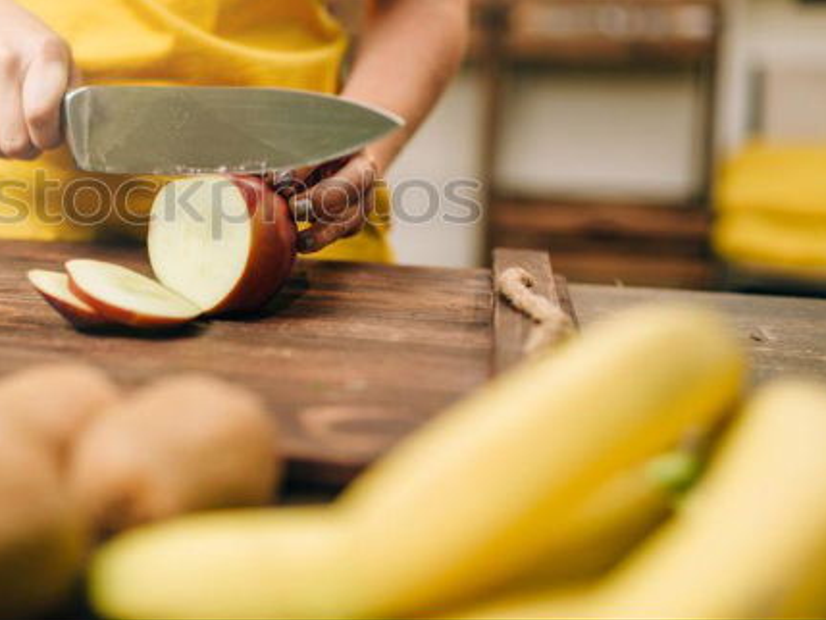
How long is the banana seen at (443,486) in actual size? 21.5 centimetres
